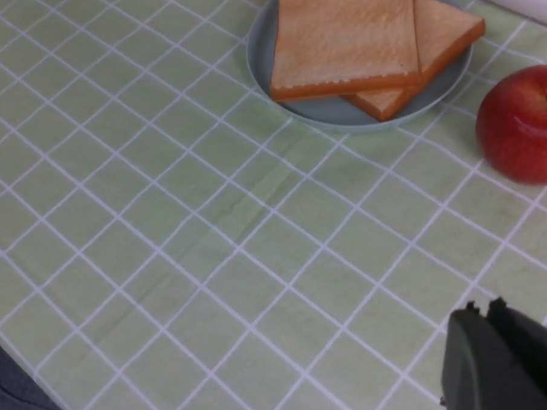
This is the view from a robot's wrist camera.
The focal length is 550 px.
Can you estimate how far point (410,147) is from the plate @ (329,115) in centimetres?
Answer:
7.2 cm
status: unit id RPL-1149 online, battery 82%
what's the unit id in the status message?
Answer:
RPL-1149
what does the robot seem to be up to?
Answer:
probably handling food on a table
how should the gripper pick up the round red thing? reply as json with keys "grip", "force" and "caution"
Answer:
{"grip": "close around its sides near the widest part", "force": "gentle but firm", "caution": "it's round and smooth, so it could roll or slip"}
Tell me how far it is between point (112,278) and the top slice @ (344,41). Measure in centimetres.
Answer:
25.7 cm
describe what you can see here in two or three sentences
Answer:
a green cloth with a white grid pattern covers the table. near the top there's a blue-grey plate with slices of bread on it, and a red apple sits off to the right. part of a dark gripper shows in the bottom right corner.
